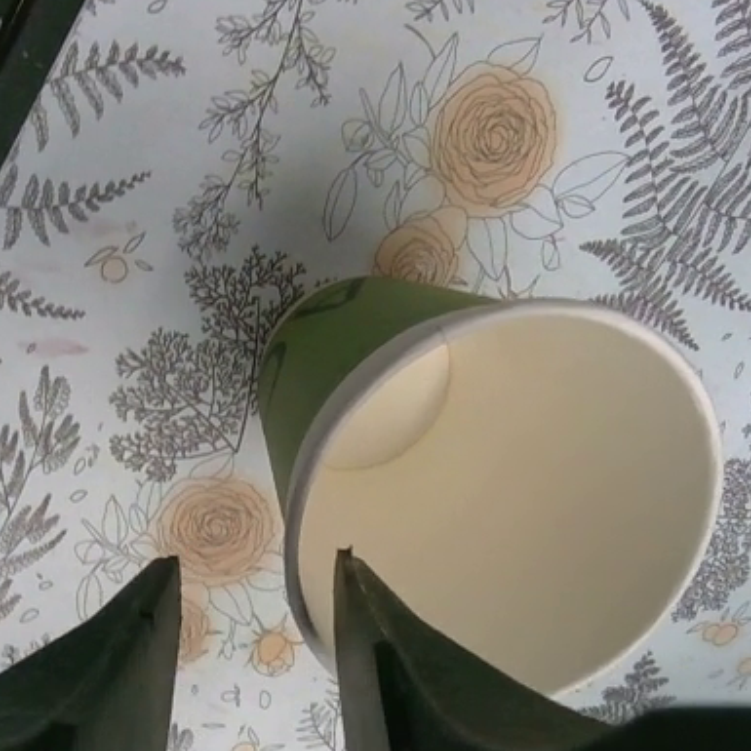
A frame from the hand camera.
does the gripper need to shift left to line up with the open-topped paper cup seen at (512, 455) No
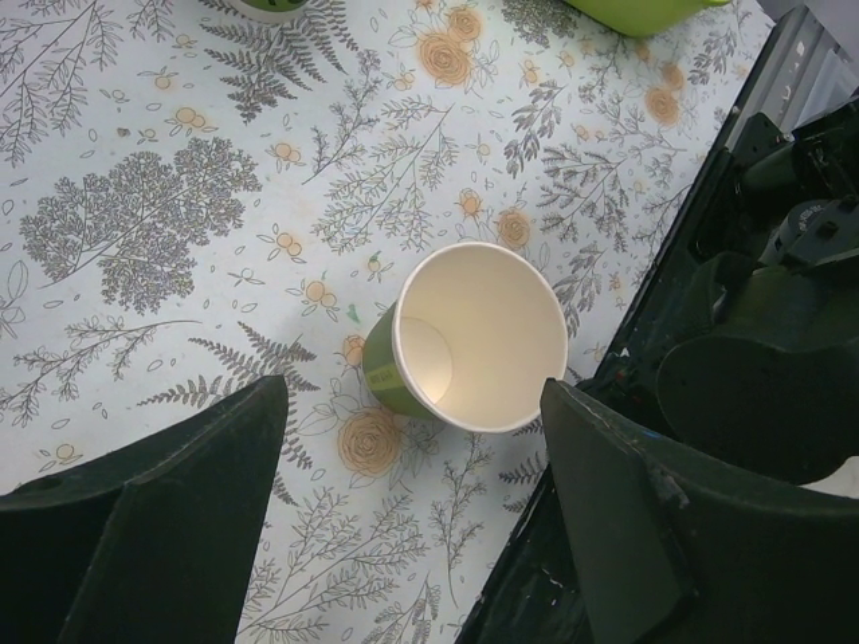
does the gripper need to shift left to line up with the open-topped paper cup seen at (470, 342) No
